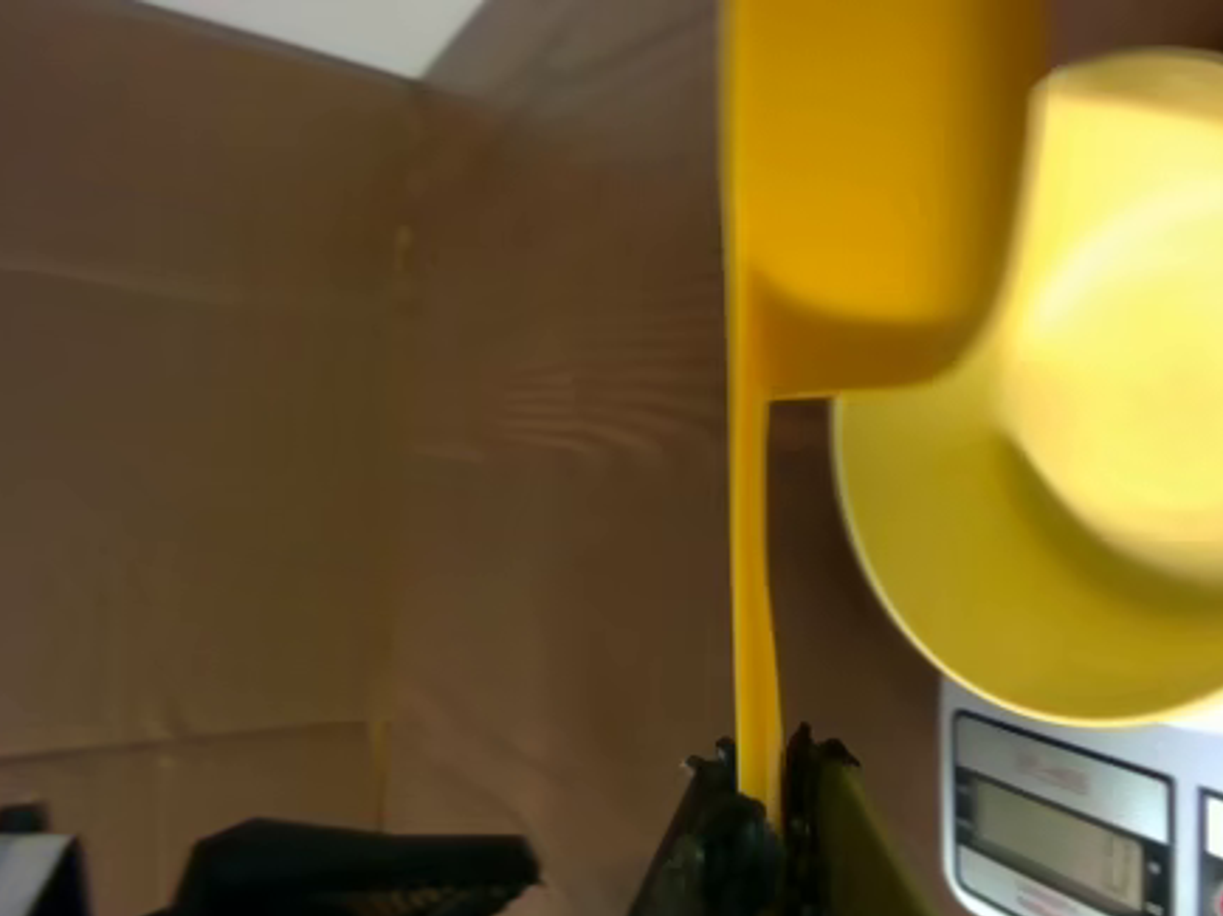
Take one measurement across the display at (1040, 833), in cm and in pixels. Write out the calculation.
True span: about 4.9 cm
Edges: (976, 804), (1143, 880)
Span in the image = sqrt((1143 - 976)^2 + (880 - 804)^2) = 183 px
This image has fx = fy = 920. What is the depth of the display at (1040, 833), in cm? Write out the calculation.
Distance from the camera = focal length * true span / span in the image = 920 * 4.9 / 183 = 24.6 cm
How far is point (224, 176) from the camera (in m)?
0.768
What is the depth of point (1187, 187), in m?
0.175
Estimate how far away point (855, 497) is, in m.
0.210
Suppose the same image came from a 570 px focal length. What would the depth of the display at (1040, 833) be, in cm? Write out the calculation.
Distance from the camera = focal length * true span / span in the image = 570 * 4.9 / 183 = 15.3 cm
